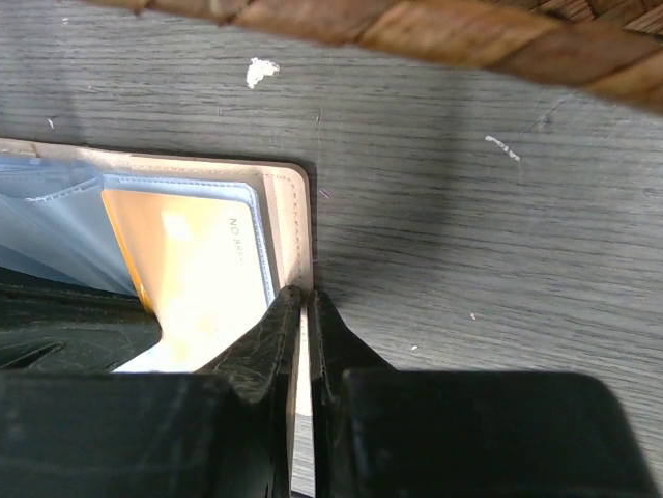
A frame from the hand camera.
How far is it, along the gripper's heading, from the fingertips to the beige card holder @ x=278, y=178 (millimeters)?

17 millimeters

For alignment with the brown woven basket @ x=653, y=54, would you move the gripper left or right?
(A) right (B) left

(A)

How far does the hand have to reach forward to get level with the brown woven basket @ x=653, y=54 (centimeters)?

0.6 centimeters

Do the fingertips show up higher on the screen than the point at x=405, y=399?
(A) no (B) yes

(B)

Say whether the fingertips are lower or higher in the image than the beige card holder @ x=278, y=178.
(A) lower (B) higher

(A)

